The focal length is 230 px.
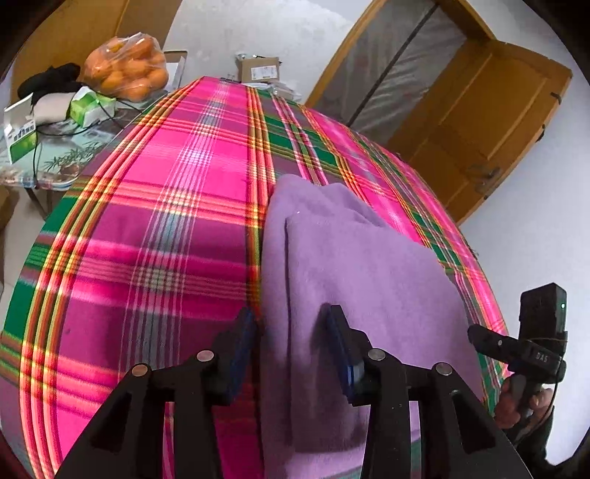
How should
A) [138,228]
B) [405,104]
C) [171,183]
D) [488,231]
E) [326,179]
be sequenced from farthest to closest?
[405,104], [488,231], [326,179], [171,183], [138,228]

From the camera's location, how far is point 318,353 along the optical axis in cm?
11.1

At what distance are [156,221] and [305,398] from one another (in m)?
0.144

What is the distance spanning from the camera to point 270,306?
127mm

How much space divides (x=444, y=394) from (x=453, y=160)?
1.428 metres

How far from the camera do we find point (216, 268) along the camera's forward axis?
14.0 centimetres

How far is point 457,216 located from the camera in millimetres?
951

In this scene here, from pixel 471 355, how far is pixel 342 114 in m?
1.764

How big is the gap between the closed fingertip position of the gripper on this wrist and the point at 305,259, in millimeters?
35

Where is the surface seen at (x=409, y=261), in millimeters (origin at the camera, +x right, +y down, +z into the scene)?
(110, 7, 197)

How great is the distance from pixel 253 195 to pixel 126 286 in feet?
0.435

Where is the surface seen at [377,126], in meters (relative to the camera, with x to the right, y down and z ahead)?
(0.672, -1.030, 1.548)

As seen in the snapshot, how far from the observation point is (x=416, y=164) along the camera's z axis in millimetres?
1304

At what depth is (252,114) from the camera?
0.329 meters

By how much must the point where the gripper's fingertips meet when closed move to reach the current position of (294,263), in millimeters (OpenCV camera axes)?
(1, -29, 11)

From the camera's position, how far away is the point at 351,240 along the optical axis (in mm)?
174

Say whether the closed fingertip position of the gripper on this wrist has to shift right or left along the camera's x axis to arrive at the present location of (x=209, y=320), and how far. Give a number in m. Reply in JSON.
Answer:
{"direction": "left", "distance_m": 0.047}

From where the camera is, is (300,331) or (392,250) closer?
(300,331)

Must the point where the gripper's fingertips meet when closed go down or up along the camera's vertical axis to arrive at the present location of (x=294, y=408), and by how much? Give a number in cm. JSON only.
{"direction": "down", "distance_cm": 4.2}

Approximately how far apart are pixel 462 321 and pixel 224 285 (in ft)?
0.737

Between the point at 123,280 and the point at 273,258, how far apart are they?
0.096m

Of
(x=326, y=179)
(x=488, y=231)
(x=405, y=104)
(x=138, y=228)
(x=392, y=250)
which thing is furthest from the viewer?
(x=405, y=104)

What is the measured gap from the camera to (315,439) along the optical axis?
8.4cm

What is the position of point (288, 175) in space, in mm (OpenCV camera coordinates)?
(-5, -71, 199)

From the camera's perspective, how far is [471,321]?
26.1cm

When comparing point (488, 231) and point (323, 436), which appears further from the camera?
point (488, 231)

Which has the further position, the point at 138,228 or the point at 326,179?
the point at 326,179
